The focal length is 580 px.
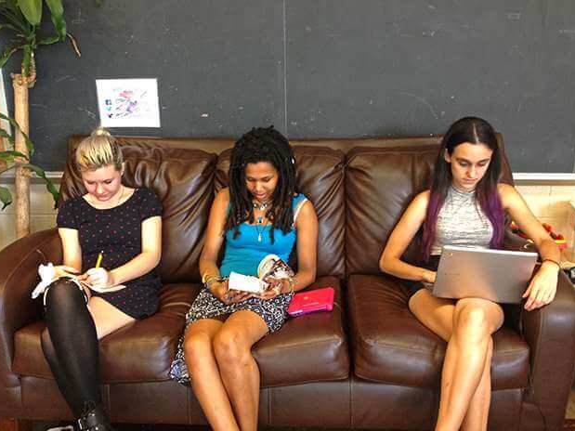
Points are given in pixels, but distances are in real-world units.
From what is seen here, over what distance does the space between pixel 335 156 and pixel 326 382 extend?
884 mm

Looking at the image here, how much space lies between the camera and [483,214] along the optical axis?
2010mm

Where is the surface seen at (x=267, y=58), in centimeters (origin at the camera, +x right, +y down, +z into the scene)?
(-9, -68, 249)

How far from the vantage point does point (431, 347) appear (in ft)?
5.76

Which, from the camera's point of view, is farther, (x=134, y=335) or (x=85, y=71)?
(x=85, y=71)

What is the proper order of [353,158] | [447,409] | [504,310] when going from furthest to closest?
[353,158]
[504,310]
[447,409]

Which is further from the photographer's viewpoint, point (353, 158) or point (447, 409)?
point (353, 158)

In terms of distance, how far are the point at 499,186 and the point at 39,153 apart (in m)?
1.99

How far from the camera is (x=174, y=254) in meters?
2.26

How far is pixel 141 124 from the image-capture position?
2.61 meters

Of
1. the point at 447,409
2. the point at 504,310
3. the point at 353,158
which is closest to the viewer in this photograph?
the point at 447,409

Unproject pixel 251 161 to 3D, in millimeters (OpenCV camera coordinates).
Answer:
(-125, -188, 2004)

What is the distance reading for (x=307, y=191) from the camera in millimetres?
2235

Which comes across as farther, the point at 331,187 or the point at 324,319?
the point at 331,187

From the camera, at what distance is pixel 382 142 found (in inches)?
94.3

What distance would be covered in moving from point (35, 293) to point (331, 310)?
96cm

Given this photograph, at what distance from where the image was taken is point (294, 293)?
2.04m

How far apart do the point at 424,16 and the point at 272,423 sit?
170cm

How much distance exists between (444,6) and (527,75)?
0.46m

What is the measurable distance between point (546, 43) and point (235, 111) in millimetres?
1337

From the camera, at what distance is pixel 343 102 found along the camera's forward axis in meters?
2.53

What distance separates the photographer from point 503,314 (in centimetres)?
182

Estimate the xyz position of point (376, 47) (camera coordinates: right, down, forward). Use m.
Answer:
(0.38, -0.71, 2.46)
